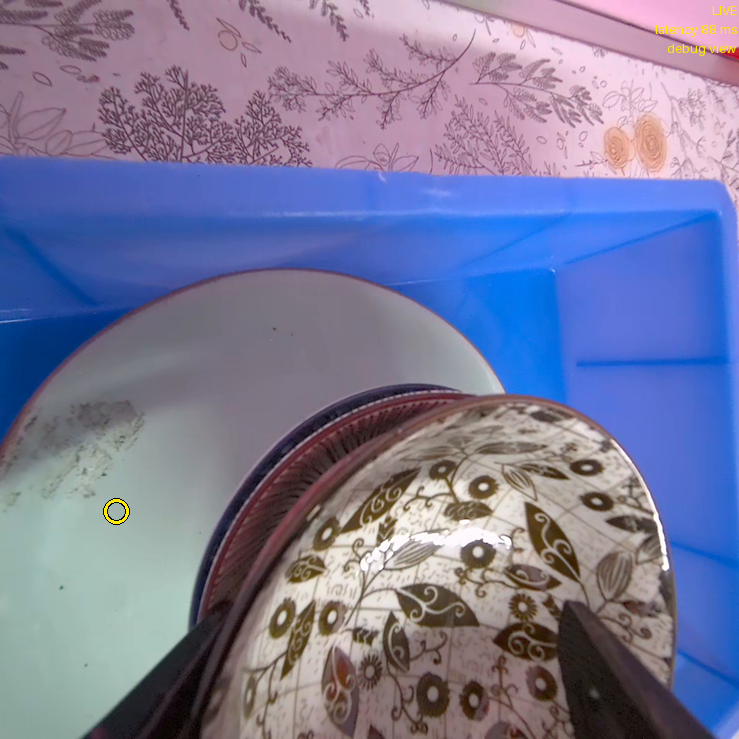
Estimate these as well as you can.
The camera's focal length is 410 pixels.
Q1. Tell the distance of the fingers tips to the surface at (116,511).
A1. 10.3 cm

